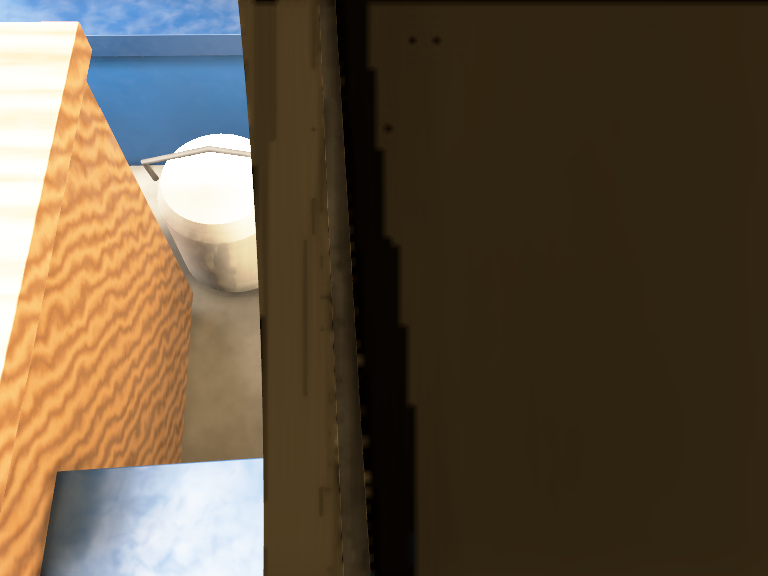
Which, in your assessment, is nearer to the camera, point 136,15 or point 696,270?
point 696,270

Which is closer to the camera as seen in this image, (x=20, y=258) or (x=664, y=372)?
(x=664, y=372)

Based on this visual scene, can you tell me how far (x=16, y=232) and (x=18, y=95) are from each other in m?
0.210

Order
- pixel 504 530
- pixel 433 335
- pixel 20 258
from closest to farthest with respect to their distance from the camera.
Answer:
pixel 504 530
pixel 433 335
pixel 20 258

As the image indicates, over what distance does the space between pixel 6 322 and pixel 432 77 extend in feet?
1.776

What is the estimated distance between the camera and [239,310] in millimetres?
1570

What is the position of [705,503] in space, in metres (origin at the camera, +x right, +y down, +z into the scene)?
(0.051, 0.034, 0.095)

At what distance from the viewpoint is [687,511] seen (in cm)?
10.0

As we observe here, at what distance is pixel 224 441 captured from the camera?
141.5 cm

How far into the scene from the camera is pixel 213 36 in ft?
4.446

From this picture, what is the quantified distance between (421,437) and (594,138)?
1.046ft

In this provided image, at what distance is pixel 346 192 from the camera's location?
69.29 inches

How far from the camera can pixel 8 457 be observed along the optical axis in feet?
1.985

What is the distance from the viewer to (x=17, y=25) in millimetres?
819

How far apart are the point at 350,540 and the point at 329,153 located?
109.1cm

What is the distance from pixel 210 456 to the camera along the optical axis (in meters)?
1.398

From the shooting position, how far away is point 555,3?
147 mm

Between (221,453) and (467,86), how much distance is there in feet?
4.330

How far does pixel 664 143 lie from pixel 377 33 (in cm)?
56.3

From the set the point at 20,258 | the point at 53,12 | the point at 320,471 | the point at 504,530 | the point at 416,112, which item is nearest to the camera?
the point at 320,471

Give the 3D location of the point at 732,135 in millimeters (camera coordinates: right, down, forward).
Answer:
(50, -22, 85)

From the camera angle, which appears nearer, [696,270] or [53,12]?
[696,270]

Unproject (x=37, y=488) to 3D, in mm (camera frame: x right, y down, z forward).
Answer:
(-405, 234, 700)
